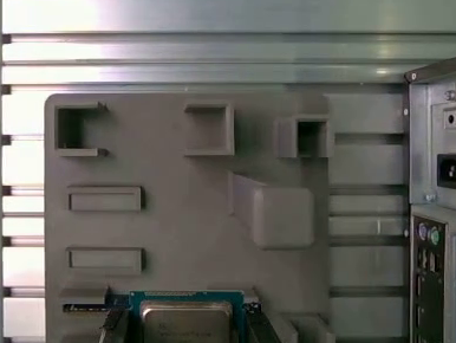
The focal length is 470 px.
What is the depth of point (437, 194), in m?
0.339
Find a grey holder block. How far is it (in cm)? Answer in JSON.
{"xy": [275, 214], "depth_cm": 22.0}
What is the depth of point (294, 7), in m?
0.366
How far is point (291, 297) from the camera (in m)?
0.359
